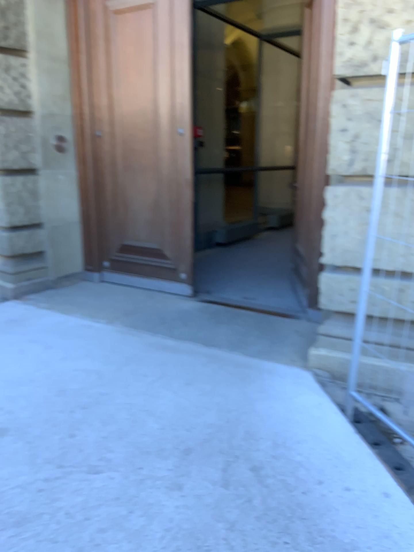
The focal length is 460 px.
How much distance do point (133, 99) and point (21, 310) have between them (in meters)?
2.10

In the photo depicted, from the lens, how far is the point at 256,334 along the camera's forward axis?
3396 mm

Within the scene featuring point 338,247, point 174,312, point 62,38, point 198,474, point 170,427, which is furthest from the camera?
point 62,38

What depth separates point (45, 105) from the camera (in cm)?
429

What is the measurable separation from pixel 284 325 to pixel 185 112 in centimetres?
198

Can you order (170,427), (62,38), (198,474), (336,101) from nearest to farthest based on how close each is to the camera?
(198,474) < (170,427) < (336,101) < (62,38)

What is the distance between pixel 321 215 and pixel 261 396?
1148mm

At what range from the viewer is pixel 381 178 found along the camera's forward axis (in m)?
2.39

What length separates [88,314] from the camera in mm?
3846

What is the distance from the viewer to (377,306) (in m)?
2.64

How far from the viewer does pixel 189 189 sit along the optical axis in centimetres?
414

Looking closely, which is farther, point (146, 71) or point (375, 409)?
point (146, 71)

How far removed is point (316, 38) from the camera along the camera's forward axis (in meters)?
3.31

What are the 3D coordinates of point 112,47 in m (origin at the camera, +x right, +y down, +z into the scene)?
(-0.86, -2.04, 4.17)

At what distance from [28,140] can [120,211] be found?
104 centimetres

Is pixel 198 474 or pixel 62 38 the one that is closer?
pixel 198 474

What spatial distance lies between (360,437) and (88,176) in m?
3.47

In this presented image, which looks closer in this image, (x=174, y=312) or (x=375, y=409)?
(x=375, y=409)

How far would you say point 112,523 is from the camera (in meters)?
1.77

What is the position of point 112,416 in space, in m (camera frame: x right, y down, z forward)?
(-0.50, 0.74, 2.43)

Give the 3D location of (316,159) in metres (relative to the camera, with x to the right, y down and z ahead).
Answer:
(0.74, -0.78, 3.17)

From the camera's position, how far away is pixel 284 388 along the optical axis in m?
2.66

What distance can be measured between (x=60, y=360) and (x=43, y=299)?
4.41 ft
